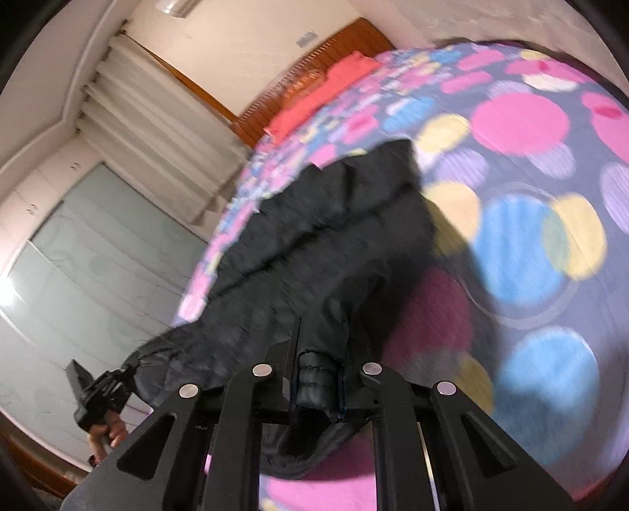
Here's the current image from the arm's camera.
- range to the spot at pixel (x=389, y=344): 20.9 centimeters.
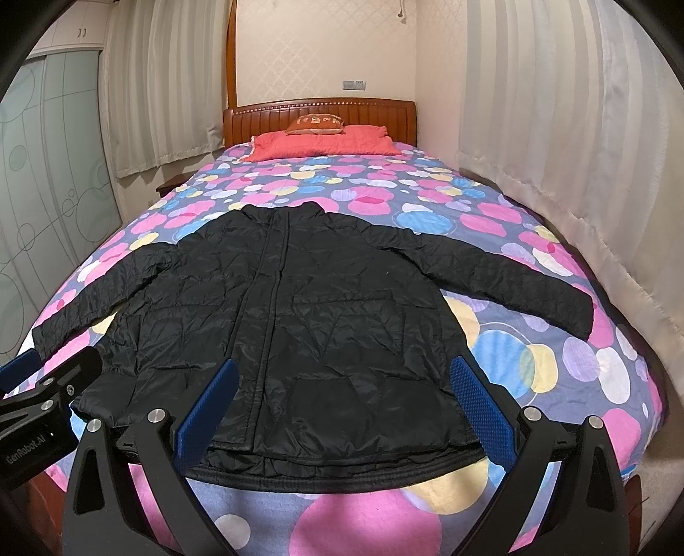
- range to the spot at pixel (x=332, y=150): 134.8 centimeters.
